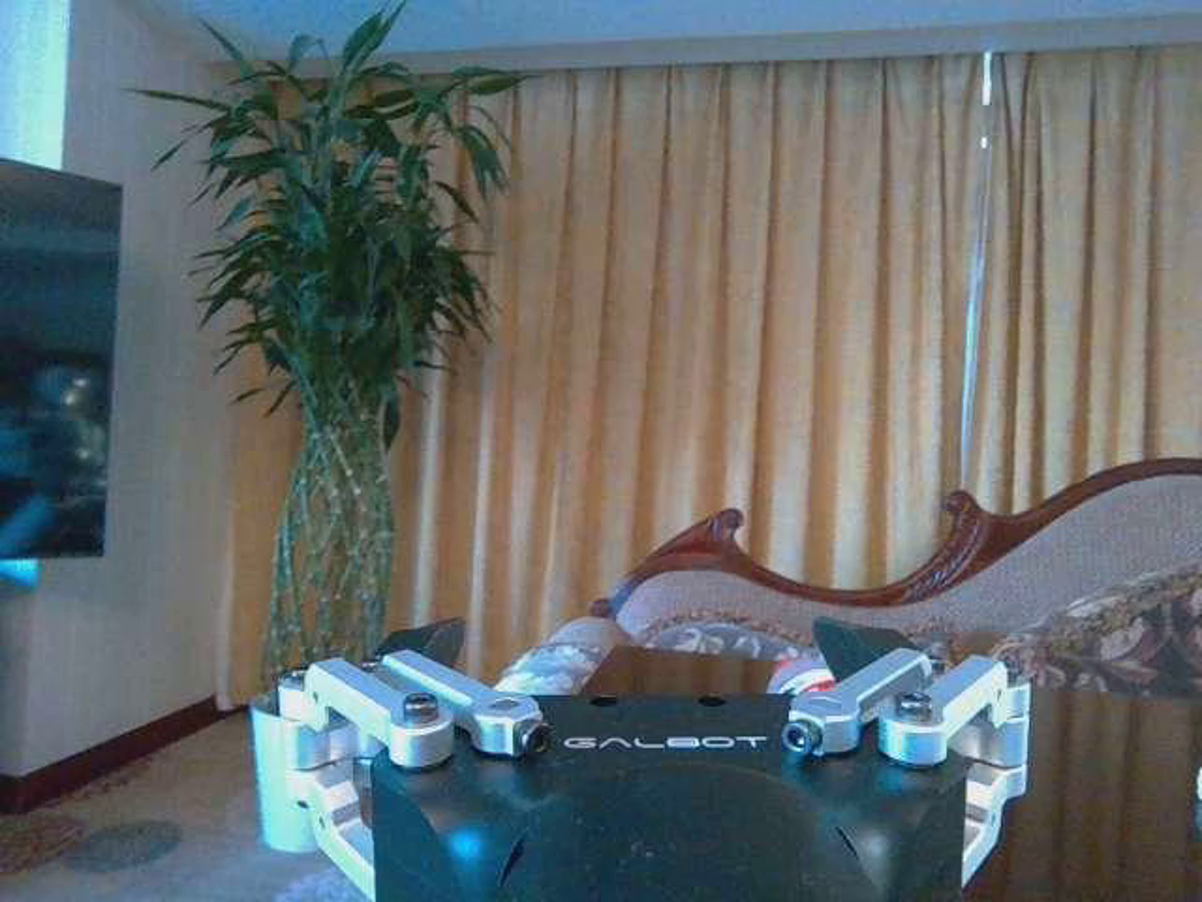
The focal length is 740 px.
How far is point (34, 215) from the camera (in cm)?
174.7
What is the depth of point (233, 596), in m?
2.66
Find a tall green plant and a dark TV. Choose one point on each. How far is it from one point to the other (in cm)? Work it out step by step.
Tall green plant: at (340, 262), depth ≈ 180.8 cm
Dark TV: at (61, 220), depth ≈ 177.8 cm
Gap in the image plane ≈ 68.2 cm
Depth gap = 180.8 - 177.8 = 3.0 cm
Total distance = sqrt(gap in the image plane^2 + depth gap^2) = sqrt(68.2^2 + 3.0^2) = 68.3 cm
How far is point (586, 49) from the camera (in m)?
2.37
